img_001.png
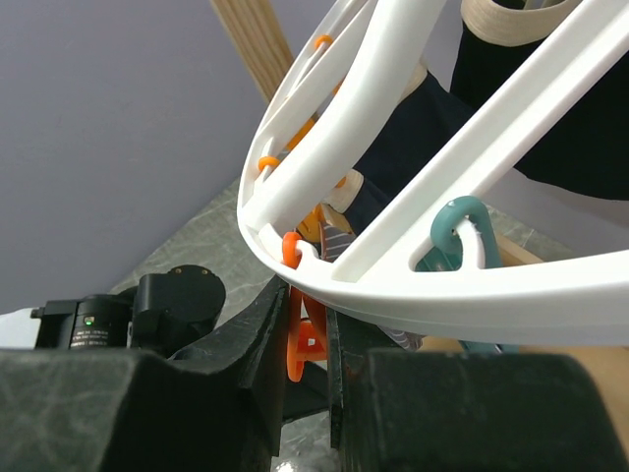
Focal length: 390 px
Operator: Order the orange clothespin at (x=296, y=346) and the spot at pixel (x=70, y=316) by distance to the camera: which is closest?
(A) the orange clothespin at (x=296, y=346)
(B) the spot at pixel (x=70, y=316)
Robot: (A) the orange clothespin at (x=296, y=346)
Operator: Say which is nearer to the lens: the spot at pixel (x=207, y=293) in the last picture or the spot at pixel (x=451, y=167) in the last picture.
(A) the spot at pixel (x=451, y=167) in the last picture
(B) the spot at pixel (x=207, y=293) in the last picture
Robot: (A) the spot at pixel (x=451, y=167) in the last picture
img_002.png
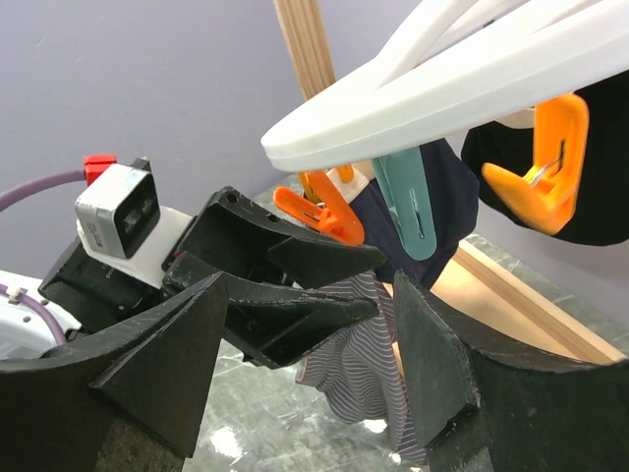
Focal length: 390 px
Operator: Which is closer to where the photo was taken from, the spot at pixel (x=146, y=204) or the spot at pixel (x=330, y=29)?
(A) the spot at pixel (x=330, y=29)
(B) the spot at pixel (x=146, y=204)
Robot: (B) the spot at pixel (x=146, y=204)
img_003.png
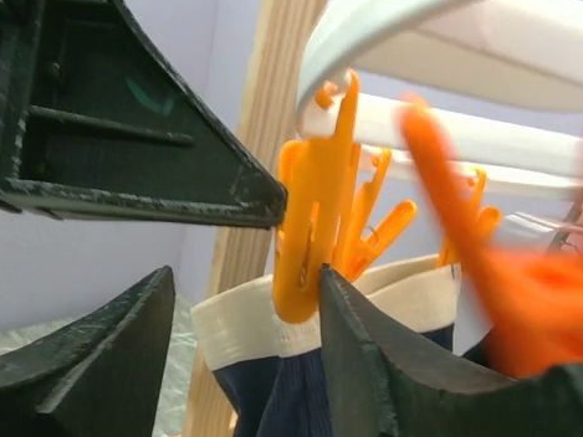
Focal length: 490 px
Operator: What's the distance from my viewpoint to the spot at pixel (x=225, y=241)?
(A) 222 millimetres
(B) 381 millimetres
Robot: (B) 381 millimetres
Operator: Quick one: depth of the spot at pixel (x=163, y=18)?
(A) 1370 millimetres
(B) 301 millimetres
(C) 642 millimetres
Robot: (C) 642 millimetres
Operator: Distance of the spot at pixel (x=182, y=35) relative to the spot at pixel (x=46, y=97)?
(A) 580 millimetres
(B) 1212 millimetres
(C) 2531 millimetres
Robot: (A) 580 millimetres
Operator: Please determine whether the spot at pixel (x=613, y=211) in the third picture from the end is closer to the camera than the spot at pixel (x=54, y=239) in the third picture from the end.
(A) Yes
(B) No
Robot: (A) Yes
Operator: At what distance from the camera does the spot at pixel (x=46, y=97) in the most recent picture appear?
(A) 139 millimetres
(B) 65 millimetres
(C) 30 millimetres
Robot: (A) 139 millimetres
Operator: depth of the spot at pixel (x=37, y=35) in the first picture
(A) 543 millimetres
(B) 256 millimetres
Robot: (A) 543 millimetres
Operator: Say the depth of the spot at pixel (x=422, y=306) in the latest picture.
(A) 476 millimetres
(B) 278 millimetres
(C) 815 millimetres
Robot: (B) 278 millimetres
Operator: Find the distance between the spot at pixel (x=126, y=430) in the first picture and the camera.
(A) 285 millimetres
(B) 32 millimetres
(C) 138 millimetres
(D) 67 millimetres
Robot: (B) 32 millimetres
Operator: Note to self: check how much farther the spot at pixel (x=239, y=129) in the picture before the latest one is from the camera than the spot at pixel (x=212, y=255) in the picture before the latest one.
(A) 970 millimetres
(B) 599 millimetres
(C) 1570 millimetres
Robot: (B) 599 millimetres
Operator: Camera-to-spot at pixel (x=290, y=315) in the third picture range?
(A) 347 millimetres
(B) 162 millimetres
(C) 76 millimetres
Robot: (B) 162 millimetres
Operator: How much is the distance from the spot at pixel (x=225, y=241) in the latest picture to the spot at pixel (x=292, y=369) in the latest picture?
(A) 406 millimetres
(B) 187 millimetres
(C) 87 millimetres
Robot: (B) 187 millimetres
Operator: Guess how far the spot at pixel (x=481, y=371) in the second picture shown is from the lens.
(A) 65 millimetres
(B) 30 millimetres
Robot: (A) 65 millimetres
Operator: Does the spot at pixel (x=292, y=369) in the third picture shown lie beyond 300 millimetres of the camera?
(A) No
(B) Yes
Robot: (A) No
